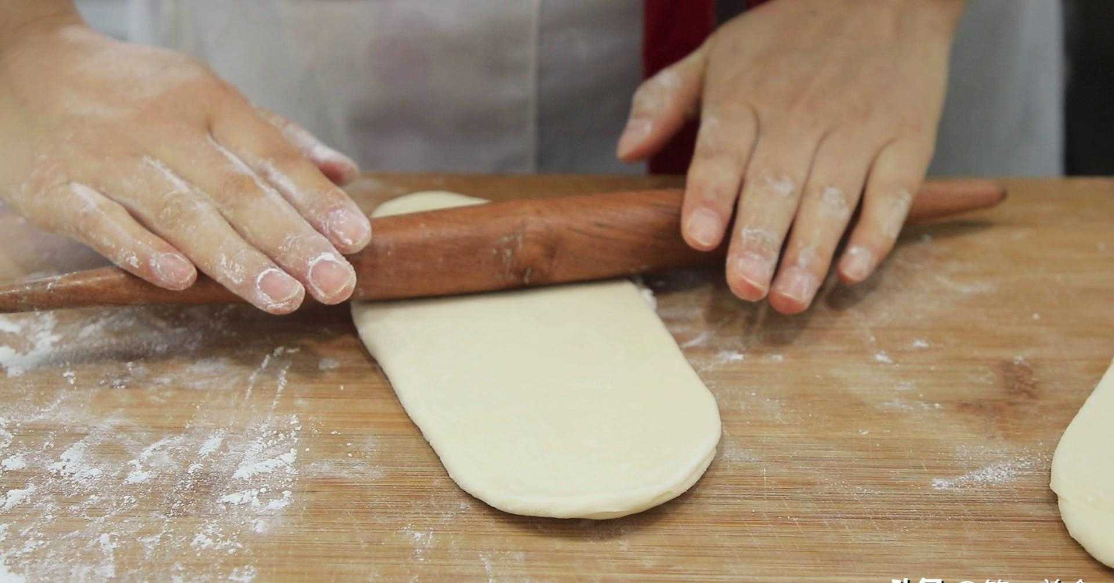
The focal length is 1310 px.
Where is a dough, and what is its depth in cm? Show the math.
Position in the image: (546, 392)
Edges: (352, 305), (710, 463)
Size in pixels = √((710 - 352)² + (463 - 305)²) = 391 px
Real size ≈ 12.0 cm
Distance from the camera = focal length · real size / size in pixels = 1310 · 12.0 / 391 = 40.2 cm
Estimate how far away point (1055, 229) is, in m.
0.526
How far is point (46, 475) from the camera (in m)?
0.390
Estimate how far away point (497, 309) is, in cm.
45.0
